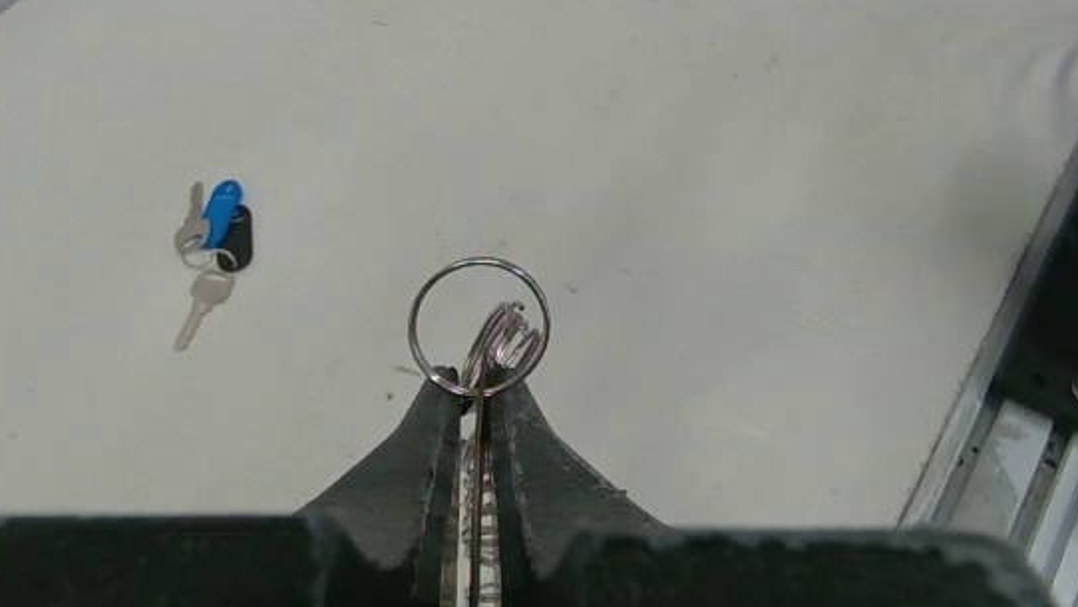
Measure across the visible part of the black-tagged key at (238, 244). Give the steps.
Physical span ≈ 3.5 cm
Opposite edges: (225, 270), (252, 219)
Apparent span = √((252 − 225)² + (270 − 219)²) = 58 px
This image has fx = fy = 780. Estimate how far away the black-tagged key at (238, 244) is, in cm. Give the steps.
Distance from the camera = focal length × physical span / apparent span = 780 × 3.5 / 58 = 47.1 cm
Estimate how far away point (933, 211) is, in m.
0.414
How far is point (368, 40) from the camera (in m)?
0.535
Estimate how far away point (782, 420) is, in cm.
37.1
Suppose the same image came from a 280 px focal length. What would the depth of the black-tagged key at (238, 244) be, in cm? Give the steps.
Distance from the camera = focal length × physical span / apparent span = 280 × 3.5 / 58 = 16.9 cm
